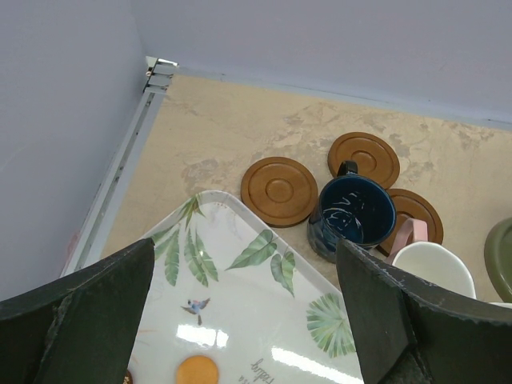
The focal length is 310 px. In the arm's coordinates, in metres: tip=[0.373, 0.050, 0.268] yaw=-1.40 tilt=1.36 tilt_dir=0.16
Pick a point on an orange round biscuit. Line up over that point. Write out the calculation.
Orange round biscuit: pixel (198, 370)
Going straight down, the gripper lands at: (238, 319)
Gap right in the picture: about -0.041 m
Gap up in the picture: about -0.052 m
Picture right, in the arm's axes = (cos(yaw), sin(yaw)) = (cos(-1.40), sin(-1.40)) = (0.170, -0.985)
Picture up, in the arm's axes = (-sin(yaw), cos(yaw)) = (0.985, 0.170)
Move = gap right * picture right + gap up * picture up = -0.041 * (0.170, -0.985) + (-0.052) * (0.985, 0.170) = (-0.058, 0.032) m
Goal = tip + move = (0.373, 0.050) + (-0.058, 0.032) = (0.315, 0.082) m
Length of the move = sqrt((-0.058)^2 + 0.032^2) = 0.066 m
Lined up to begin with (within 0.02 m)? 0.066 >= 0.02, so no
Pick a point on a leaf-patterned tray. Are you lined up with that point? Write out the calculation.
Leaf-patterned tray: pixel (235, 299)
Going straight down, the gripper lands at: (238, 319)
Gap right in the picture: about -0.003 m
Gap up in the picture: about 0.022 m
Picture right, in the arm's axes = (cos(yaw), sin(yaw)) = (cos(-1.40), sin(-1.40)) = (0.170, -0.985)
Picture up, in the arm's axes = (-sin(yaw), cos(yaw)) = (0.985, 0.170)
Move = gap right * picture right + gap up * picture up = -0.003 * (0.170, -0.985) + 0.022 * (0.985, 0.170) = (0.021, 0.007) m
Goal = tip + move = (0.373, 0.050) + (0.021, 0.007) = (0.394, 0.057) m
Length of the move = sqrt(0.021^2 + 0.007^2) = 0.022 m
Lined up (within 0.02 m)? 0.022 >= 0.02, so no
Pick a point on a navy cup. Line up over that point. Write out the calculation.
Navy cup: pixel (354, 210)
Going straight down, the gripper lands at: (238, 319)
Gap right in the picture: about 0.146 m
Gap up in the picture: about 0.129 m
Picture right, in the arm's axes = (cos(yaw), sin(yaw)) = (cos(-1.40), sin(-1.40)) = (0.170, -0.985)
Picture up, in the arm's axes = (-sin(yaw), cos(yaw)) = (0.985, 0.170)
Move = gap right * picture right + gap up * picture up = 0.146 * (0.170, -0.985) + 0.129 * (0.985, 0.170) = (0.152, -0.122) m
Goal = tip + move = (0.373, 0.050) + (0.152, -0.122) = (0.525, -0.072) m
Length of the move = sqrt(0.152^2 + (-0.122)^2) = 0.195 m
Lined up to begin with (within 0.02 m)? 0.195 >= 0.02, so no
